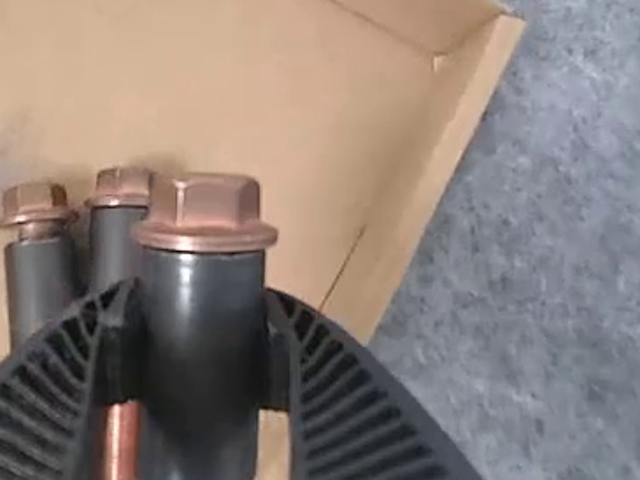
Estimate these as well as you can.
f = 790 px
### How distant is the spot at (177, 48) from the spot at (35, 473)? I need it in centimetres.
Approx. 15.0 centimetres.

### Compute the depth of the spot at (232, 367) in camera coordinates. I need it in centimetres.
Approx. 11.5 centimetres.

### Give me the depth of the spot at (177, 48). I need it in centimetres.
Approx. 21.3 centimetres.

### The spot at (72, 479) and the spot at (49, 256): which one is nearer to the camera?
The spot at (72, 479).

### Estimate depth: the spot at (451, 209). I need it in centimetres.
Approx. 21.5 centimetres.

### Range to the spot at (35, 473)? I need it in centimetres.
Approx. 8.6 centimetres.

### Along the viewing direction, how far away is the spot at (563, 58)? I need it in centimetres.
Approx. 22.4 centimetres.

